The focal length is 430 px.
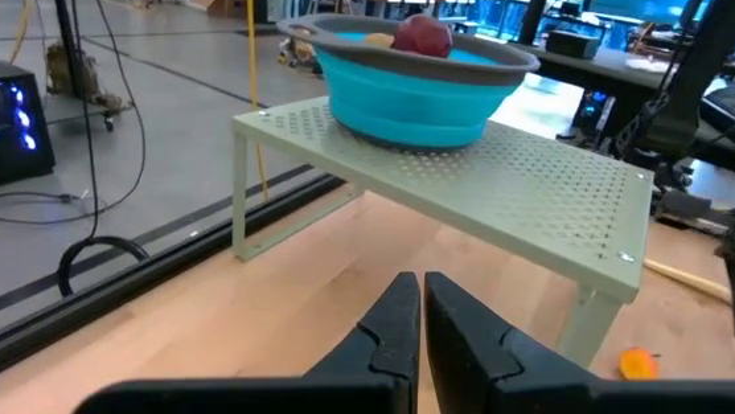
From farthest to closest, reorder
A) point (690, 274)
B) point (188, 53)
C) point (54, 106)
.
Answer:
point (188, 53), point (54, 106), point (690, 274)

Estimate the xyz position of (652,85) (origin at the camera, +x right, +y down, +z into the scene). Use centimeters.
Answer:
(65.7, -28.1, 96.3)

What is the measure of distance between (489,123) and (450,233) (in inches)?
6.12

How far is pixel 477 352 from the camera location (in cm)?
6.5

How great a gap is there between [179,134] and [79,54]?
2.347 ft

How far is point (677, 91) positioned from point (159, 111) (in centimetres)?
312.4

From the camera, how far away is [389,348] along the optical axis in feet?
0.217

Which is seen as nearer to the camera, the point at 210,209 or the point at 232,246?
the point at 232,246

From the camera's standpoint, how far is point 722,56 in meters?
0.565

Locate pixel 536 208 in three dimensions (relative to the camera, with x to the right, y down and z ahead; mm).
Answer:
(115, 1, 288)

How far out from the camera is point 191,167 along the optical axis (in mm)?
2400

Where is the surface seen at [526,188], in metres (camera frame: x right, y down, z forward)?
(0.118, -0.014, 0.314)

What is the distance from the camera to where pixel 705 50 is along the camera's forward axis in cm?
57.0

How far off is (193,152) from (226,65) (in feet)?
6.845

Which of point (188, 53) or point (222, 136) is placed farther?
point (188, 53)

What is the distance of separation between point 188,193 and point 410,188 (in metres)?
2.068

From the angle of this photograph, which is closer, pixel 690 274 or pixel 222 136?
pixel 690 274

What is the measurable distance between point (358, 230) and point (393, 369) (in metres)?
0.454

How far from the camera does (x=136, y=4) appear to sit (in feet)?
18.959

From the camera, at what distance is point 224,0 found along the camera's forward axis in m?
5.930

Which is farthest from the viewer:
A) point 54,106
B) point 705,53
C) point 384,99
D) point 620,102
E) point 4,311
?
point 54,106

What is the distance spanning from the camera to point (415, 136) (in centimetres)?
33.0

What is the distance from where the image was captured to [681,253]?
1.896 ft
